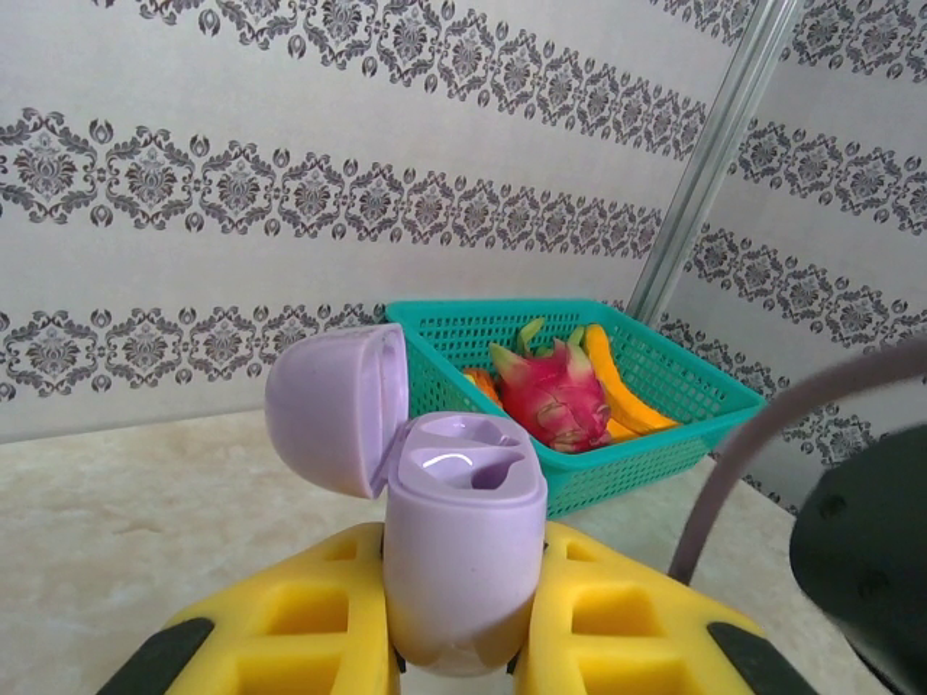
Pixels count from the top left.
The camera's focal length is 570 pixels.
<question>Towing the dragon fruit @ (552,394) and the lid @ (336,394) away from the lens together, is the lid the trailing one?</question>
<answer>yes</answer>
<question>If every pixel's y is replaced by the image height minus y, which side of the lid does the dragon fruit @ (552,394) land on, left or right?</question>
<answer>right</answer>
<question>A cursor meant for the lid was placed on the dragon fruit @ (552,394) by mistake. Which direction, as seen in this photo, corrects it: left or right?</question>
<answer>left</answer>
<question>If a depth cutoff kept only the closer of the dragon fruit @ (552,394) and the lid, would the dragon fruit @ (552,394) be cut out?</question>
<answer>yes</answer>
